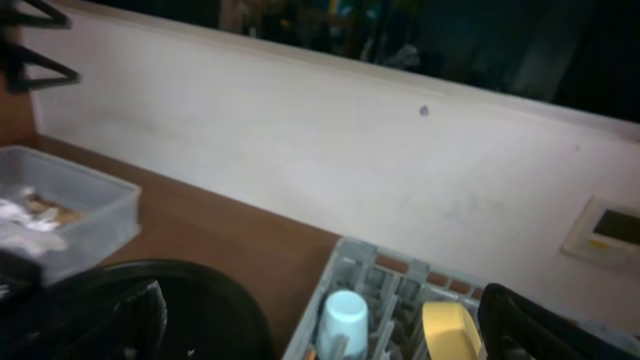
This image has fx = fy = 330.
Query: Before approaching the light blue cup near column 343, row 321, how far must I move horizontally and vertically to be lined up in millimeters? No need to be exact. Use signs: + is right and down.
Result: [32, 268]
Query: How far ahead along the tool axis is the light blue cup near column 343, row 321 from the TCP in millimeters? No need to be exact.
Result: 232
